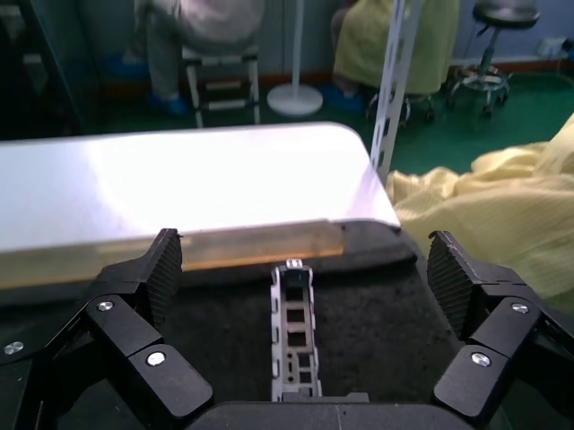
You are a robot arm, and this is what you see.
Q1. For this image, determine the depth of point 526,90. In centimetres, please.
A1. approximately 251.3 centimetres

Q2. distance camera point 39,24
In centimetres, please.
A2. approximately 137.4 centimetres

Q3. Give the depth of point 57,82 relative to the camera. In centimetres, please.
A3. approximately 153.5 centimetres

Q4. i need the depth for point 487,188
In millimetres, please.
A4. approximately 494 millimetres

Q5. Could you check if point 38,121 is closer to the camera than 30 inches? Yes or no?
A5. no

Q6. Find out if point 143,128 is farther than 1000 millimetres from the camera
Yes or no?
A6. yes

